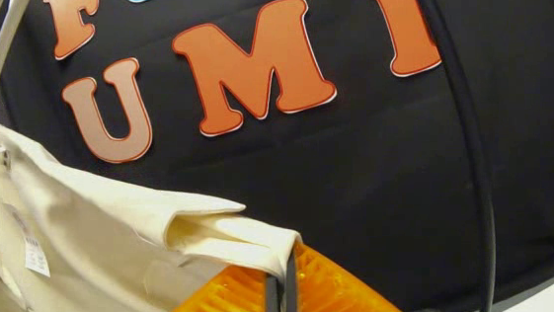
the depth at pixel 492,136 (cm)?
Around 80.7 cm.
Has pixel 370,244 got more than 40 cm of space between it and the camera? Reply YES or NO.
YES.
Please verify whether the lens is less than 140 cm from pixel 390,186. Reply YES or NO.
YES.
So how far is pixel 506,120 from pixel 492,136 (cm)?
Around 7.8 cm.
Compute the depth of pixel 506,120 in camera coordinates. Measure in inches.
Around 31.3 in.
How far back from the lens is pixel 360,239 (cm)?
Around 89.9 cm.
